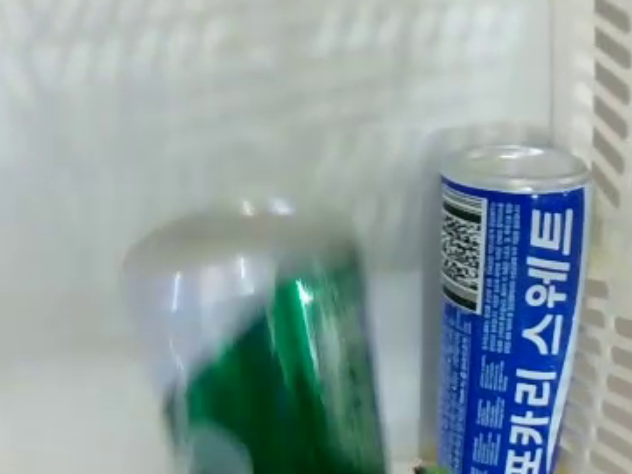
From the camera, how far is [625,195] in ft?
0.67

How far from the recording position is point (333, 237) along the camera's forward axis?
0.24m

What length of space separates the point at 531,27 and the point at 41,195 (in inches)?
7.48

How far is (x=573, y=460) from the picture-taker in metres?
0.24

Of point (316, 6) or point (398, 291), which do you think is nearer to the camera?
point (316, 6)

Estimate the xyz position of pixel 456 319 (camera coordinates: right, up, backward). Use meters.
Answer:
(0.052, -0.029, -0.230)

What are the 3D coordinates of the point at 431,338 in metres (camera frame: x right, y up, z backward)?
(0.049, -0.042, -0.261)

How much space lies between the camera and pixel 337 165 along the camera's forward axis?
22.9cm

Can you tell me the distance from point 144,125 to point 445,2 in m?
0.11

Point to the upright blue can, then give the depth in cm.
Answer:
(512,326), 21.6 cm

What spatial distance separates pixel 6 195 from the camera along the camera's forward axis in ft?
0.69

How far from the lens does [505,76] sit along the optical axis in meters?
0.23

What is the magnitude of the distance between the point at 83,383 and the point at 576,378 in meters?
0.20

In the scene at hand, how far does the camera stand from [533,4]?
22.0 centimetres

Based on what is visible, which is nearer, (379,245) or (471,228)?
(471,228)

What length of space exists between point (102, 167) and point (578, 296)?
176 millimetres

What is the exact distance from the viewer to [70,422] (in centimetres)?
24.6
